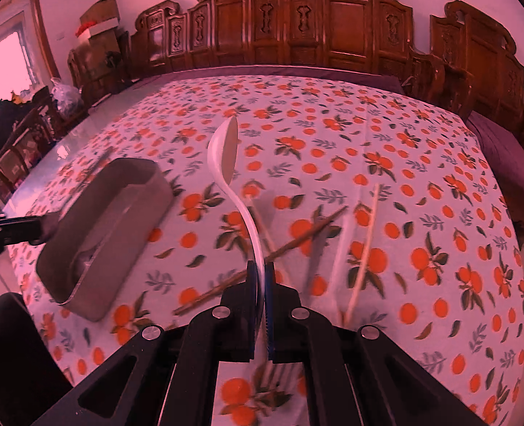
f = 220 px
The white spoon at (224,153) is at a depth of 0.140 m.
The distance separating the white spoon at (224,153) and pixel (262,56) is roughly 1.286 m.
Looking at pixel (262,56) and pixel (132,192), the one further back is pixel (262,56).
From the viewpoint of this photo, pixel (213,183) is 0.292 m away.
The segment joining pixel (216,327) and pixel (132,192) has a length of 0.301 m.
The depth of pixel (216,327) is 0.070 m.
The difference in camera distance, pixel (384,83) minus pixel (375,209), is 0.562 m.
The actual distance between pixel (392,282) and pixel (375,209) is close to 0.090 m.
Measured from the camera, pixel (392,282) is 0.181 m away.
